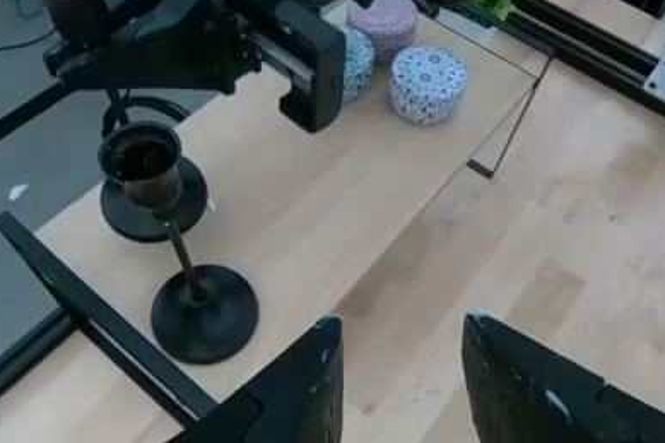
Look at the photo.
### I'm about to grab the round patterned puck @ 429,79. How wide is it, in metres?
0.060 metres wide.

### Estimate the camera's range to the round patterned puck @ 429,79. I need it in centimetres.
It's about 43.7 centimetres away.

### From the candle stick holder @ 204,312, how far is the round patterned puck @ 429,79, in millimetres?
My estimate is 248 millimetres.

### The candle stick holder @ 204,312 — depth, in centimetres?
I'd estimate 34.7 centimetres.

